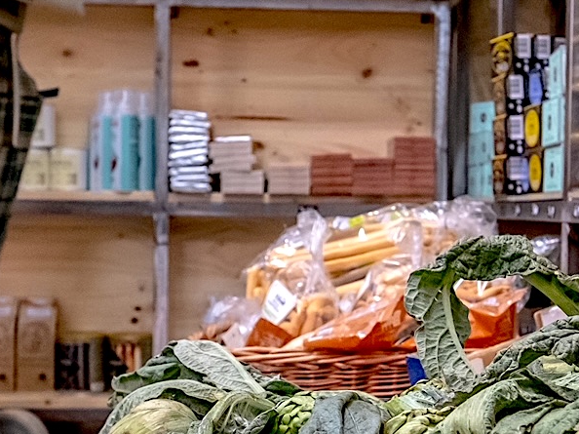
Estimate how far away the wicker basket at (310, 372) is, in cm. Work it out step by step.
Edges: (234, 356), (406, 362)
Actual size ≈ 26.3 cm
Size in pixels = √((406 - 234)² + (362 - 356)²) = 172 px
Focal length ≈ 1070 px
Depth = focal length × actual size / size in pixels = 1070 × 26.3 / 172 = 163.6 cm
